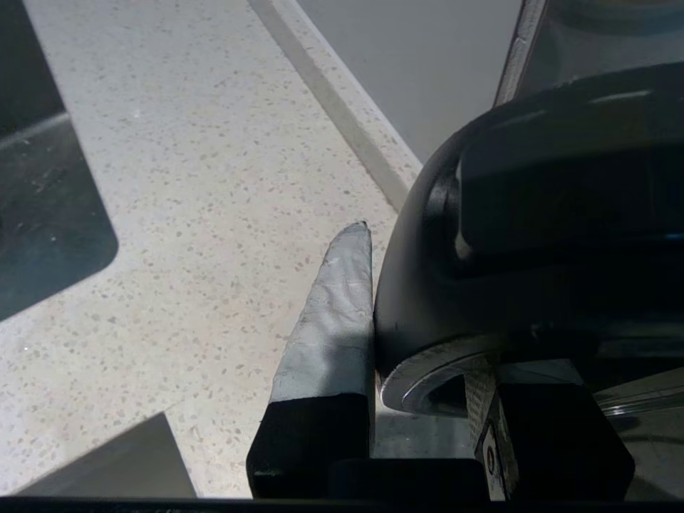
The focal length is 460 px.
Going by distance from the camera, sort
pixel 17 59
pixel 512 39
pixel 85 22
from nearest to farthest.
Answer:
1. pixel 512 39
2. pixel 85 22
3. pixel 17 59

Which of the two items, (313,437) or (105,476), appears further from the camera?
(105,476)

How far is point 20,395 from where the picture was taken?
27.3 cm

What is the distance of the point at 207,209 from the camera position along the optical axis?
31.1 cm

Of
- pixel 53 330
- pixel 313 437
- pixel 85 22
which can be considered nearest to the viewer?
pixel 313 437

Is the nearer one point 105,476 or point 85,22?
point 105,476

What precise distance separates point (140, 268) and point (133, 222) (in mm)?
34

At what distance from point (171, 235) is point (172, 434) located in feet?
0.403

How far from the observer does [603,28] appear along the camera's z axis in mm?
143

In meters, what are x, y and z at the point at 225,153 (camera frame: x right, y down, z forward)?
(-0.080, -0.071, 0.327)

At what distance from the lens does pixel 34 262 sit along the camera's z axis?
55.7cm

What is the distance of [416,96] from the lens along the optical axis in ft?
0.707

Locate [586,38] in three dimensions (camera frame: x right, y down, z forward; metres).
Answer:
(0.078, -0.069, 0.142)

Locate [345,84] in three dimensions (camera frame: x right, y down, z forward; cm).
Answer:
(0.3, -10.6, 28.8)

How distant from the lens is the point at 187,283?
11.49 inches

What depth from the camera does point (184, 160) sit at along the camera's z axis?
1.075 ft

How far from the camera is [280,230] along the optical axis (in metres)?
0.300

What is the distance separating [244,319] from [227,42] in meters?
0.225

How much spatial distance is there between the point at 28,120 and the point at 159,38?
0.353 m

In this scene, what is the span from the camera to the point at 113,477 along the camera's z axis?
0.254 meters

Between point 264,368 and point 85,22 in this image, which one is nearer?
point 264,368

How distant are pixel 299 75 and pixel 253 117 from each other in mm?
48

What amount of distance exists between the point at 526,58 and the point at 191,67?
0.294m
